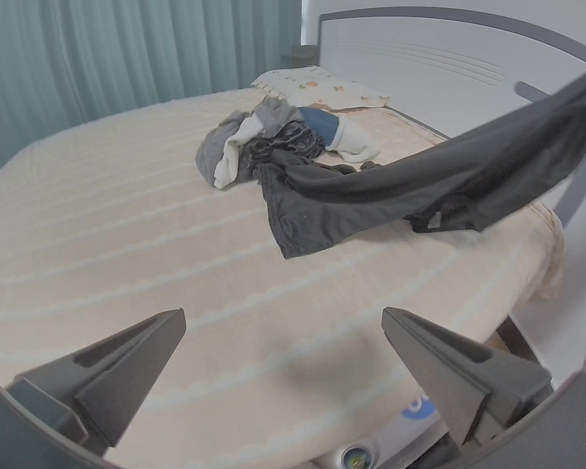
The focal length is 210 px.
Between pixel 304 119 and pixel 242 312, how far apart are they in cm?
43.2

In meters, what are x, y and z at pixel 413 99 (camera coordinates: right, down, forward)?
(0.471, -0.499, 0.660)

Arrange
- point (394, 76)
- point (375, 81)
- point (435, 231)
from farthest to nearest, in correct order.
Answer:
point (375, 81) > point (394, 76) > point (435, 231)

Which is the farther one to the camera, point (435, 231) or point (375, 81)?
point (375, 81)

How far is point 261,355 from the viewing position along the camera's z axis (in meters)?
0.220

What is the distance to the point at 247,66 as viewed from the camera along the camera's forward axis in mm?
1264

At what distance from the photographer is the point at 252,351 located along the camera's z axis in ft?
0.728

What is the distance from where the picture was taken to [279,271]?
293 mm

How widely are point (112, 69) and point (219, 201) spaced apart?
1.533 metres

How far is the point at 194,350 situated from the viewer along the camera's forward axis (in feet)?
0.707

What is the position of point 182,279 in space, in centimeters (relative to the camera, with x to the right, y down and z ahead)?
(-15.0, 6.5, 27.3)

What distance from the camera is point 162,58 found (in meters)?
0.977

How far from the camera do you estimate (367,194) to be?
1.014 feet

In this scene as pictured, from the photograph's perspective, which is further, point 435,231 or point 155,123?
point 155,123

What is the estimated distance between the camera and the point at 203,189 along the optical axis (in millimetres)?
407

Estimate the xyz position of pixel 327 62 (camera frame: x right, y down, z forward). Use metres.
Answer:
(0.218, -1.009, 1.027)

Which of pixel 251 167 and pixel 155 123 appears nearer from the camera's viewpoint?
pixel 251 167

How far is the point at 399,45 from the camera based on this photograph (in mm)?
598

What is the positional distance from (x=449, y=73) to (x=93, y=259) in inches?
40.87

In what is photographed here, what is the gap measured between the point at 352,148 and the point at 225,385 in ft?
1.649

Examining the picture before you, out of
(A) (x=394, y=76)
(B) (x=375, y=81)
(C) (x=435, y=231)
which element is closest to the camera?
(C) (x=435, y=231)

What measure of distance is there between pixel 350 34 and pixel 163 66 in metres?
1.203

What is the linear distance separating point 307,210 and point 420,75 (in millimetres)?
730
